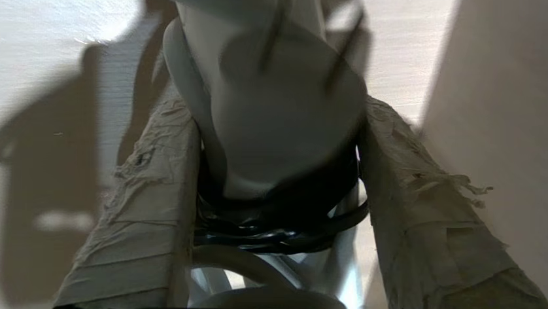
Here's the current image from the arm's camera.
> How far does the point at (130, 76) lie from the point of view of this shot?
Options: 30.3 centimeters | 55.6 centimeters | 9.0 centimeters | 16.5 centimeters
16.5 centimeters
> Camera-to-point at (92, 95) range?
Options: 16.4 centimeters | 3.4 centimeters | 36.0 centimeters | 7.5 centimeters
16.4 centimeters
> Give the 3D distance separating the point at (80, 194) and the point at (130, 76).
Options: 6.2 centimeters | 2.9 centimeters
6.2 centimeters
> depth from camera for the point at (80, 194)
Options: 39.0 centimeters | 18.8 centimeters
18.8 centimeters
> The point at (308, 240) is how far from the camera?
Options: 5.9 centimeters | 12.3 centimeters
12.3 centimeters
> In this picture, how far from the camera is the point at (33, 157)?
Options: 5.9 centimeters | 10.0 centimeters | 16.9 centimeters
16.9 centimeters
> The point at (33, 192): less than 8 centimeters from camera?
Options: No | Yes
No
